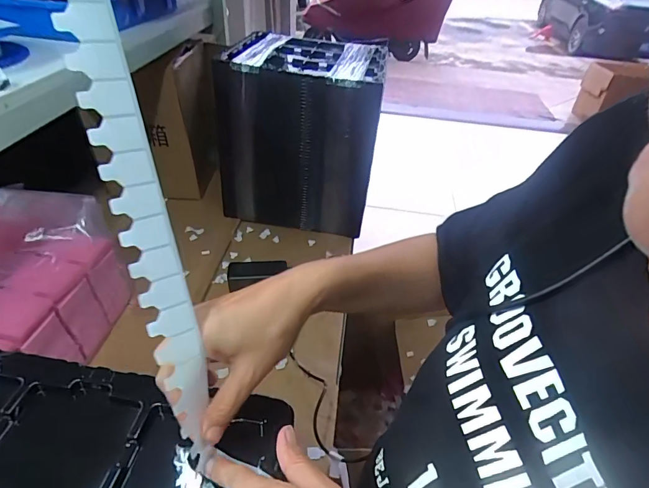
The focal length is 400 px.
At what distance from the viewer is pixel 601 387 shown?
0.193 meters

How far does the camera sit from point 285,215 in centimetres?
104.0

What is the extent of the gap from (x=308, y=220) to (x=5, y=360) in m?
0.739

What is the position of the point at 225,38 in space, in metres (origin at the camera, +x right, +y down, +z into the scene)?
(-0.279, -0.578, 1.140)

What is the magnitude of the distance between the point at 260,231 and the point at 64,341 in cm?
49.0

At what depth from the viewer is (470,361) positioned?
25.1 centimetres

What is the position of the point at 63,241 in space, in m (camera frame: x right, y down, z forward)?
(-0.430, -0.004, 0.668)

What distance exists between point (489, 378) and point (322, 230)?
0.815m

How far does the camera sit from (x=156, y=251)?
25.6 centimetres

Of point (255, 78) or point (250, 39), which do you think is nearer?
point (255, 78)

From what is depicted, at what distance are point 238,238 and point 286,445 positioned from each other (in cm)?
76.5

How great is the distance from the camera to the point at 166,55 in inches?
34.84

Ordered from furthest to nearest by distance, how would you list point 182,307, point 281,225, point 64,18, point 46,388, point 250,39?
point 281,225, point 250,39, point 46,388, point 182,307, point 64,18

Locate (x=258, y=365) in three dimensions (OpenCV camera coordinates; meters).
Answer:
(-0.048, 0.088, 0.294)

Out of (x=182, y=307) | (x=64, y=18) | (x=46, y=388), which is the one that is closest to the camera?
(x=64, y=18)

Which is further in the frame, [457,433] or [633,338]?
[457,433]

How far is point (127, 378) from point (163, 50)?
2.644 feet

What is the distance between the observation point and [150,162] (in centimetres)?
25.0

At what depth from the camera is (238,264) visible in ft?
2.861

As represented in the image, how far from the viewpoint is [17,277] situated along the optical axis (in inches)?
24.42

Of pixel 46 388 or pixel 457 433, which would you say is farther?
pixel 46 388

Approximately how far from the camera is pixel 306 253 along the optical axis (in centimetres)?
101.0

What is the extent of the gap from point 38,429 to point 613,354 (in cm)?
48.9
